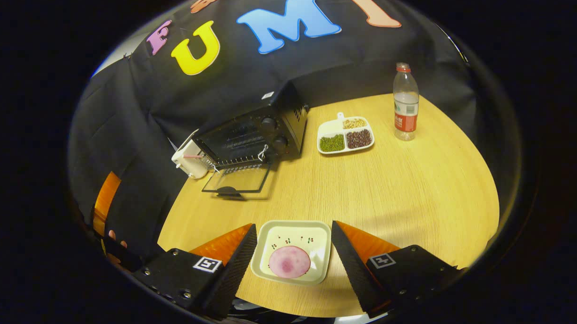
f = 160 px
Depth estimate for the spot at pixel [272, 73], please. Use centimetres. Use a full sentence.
Relative to the camera, the spot at pixel [272, 73] sits at a depth of 47 cm.
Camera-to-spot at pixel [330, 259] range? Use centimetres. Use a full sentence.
The estimated depth of the spot at pixel [330, 259] from the camera is 20 cm.
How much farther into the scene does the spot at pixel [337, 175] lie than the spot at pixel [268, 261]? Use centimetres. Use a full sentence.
Relative to the spot at pixel [268, 261], the spot at pixel [337, 175] is further back by 9 cm.
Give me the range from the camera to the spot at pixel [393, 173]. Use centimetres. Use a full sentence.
In this image, the depth of the spot at pixel [393, 173] is roughly 26 cm.
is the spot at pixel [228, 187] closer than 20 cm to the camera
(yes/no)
no
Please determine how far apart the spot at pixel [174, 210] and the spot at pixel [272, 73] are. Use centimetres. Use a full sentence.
The straight-line distance between the spot at pixel [174, 210] and the spot at pixel [272, 73] is 80 cm.
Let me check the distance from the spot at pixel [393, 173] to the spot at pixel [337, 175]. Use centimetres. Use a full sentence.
The straight-line distance between the spot at pixel [393, 173] and the spot at pixel [337, 175] is 13 cm.
